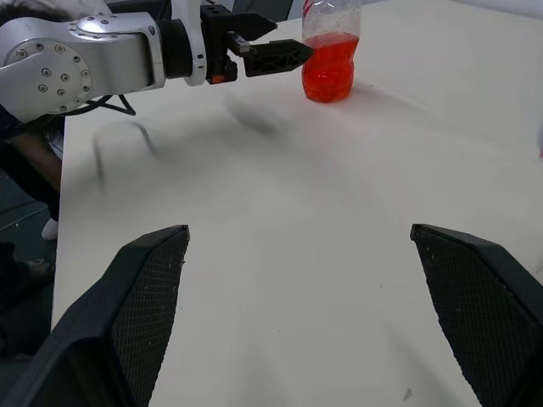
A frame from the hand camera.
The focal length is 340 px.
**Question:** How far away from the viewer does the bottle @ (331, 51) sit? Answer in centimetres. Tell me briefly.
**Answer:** Along the camera's viewing axis, the bottle @ (331, 51) is 36.4 centimetres out.

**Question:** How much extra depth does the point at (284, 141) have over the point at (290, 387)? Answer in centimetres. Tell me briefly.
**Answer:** The depth of the point at (284, 141) exceeds that of the point at (290, 387) by 18.1 centimetres.

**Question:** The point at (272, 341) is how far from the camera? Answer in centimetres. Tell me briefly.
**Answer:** Measured from the camera, the point at (272, 341) is 18.7 centimetres away.

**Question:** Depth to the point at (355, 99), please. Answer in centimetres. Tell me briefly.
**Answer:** Measured from the camera, the point at (355, 99) is 40.5 centimetres away.

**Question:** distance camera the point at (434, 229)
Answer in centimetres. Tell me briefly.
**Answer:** The point at (434, 229) appears at a camera distance of 9.3 centimetres.

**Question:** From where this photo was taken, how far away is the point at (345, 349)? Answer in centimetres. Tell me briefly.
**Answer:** The camera is separated from the point at (345, 349) by 17.7 centimetres.

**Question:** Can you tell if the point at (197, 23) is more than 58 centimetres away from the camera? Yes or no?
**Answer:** no

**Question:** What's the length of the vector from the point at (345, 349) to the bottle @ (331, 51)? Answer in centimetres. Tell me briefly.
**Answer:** The Euclidean distance from the point at (345, 349) to the bottle @ (331, 51) measures 30.9 centimetres.

